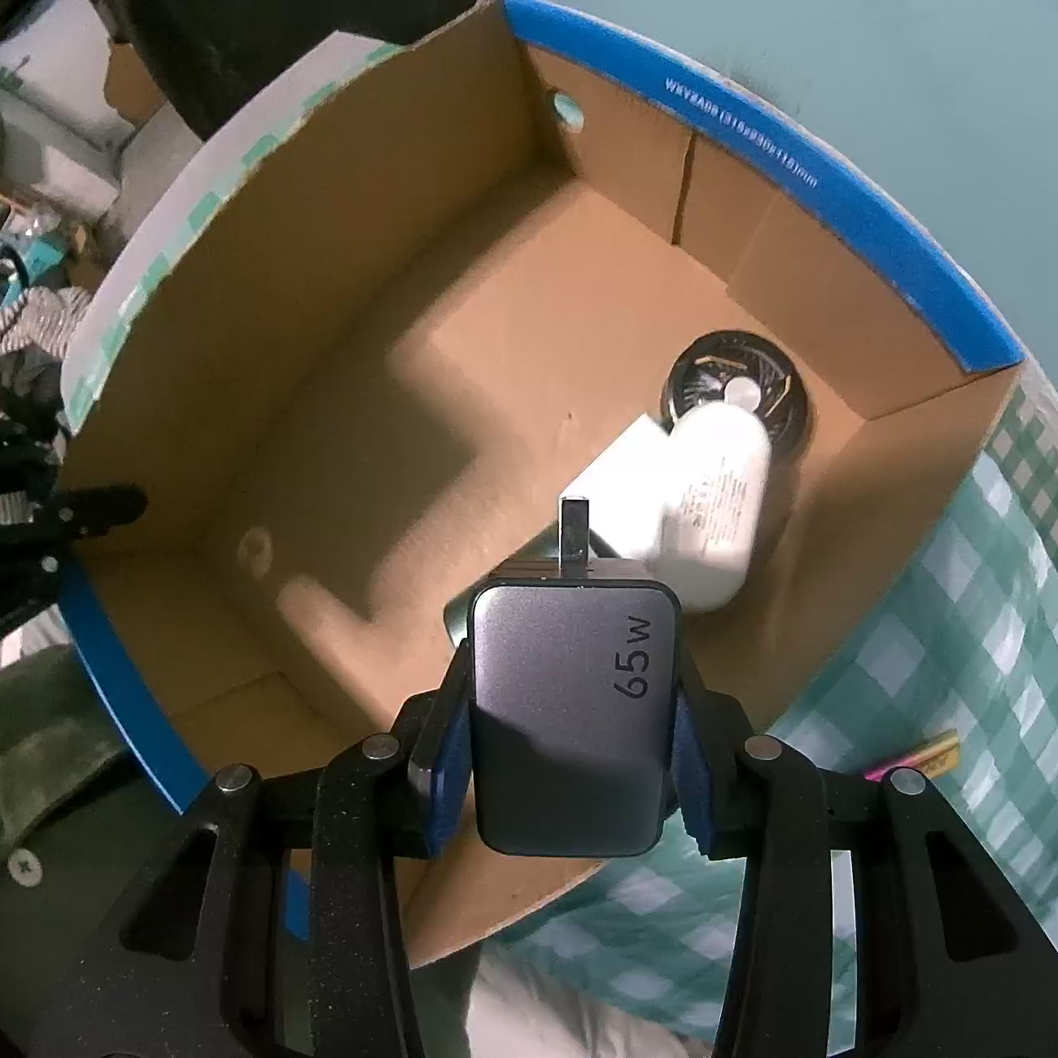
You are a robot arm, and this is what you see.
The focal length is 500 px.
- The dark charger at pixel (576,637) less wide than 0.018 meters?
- no
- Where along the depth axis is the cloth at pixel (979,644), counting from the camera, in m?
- Looking through the camera, the cloth at pixel (979,644) is about 0.201 meters away.
